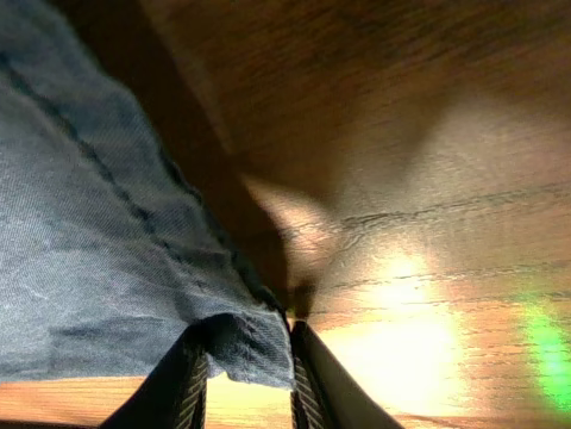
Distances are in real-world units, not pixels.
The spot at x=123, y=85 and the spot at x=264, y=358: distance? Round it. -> 8 centimeters.
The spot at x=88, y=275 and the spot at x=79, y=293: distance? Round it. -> 1 centimeter.
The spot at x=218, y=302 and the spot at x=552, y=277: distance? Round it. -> 7 centimeters.
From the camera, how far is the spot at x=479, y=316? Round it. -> 9 centimeters.
